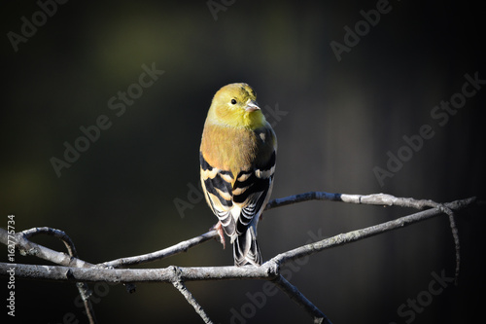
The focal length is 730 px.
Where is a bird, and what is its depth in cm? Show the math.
Position in the image: (238, 168)
Edge pixels: (234, 83), (240, 266)
Size in the image = √((240 − 234)² + (266 − 83)²) = 183 px
Actual size ≈ 11.3 cm
Depth = focal length × actual size ÷ size in the image = 730 × 11.3 ÷ 183 = 45.1 cm
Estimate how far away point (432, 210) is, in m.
0.374
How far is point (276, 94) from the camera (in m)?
0.468
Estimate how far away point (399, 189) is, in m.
0.428
